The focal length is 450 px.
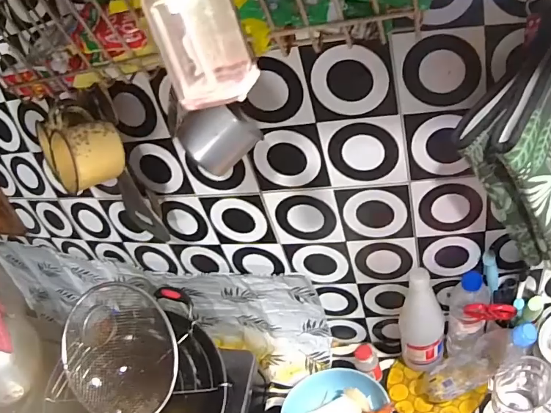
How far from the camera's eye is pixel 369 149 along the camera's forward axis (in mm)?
530

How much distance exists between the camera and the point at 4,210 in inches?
31.42

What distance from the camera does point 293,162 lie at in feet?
1.86

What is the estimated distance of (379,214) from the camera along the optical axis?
59.9cm

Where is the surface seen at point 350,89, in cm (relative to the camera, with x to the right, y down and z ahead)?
(8.2, -12.9, 48.3)

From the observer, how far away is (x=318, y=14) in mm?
290

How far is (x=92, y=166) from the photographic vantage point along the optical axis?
1.509ft

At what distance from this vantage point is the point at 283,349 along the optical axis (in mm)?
849

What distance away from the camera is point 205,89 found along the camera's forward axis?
0.550 feet

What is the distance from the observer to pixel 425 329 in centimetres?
64.9
